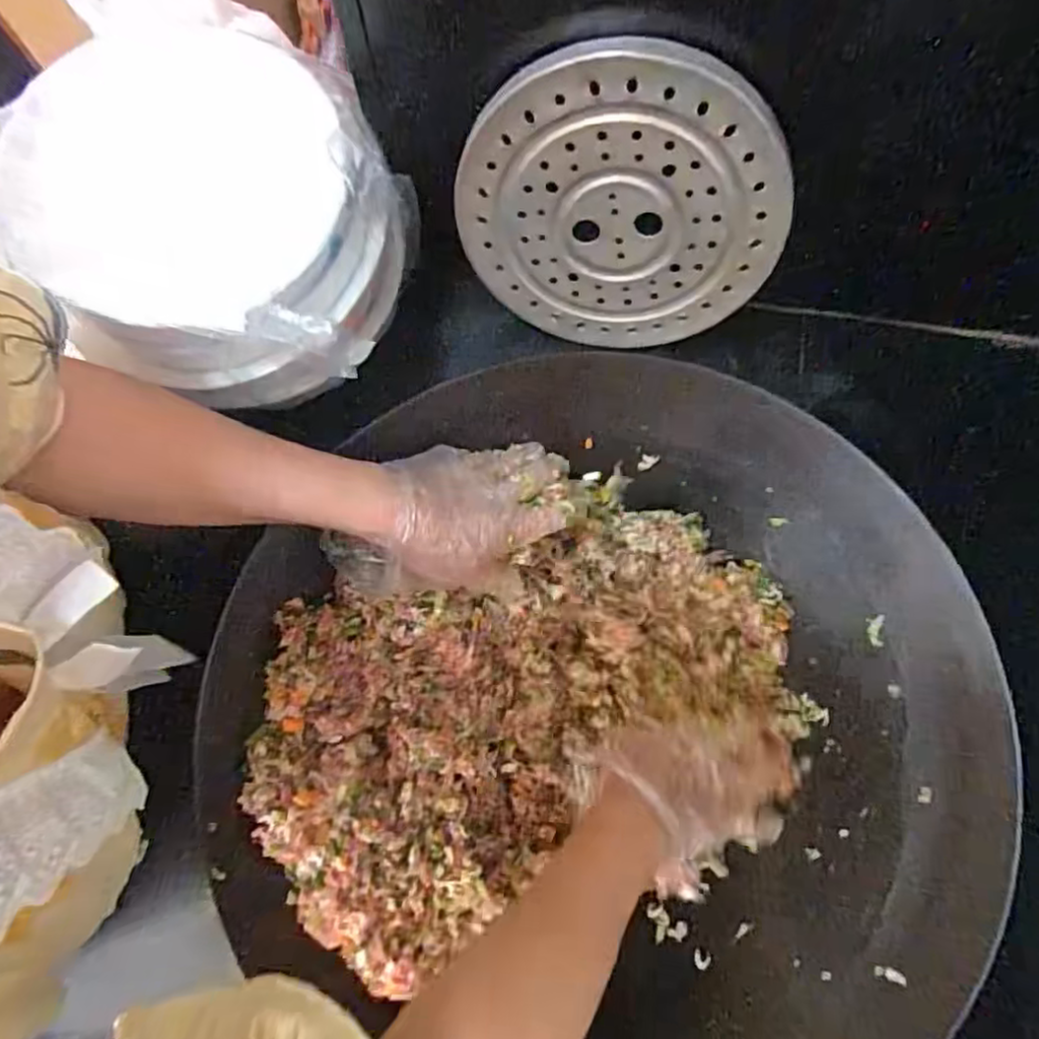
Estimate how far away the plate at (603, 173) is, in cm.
42.1
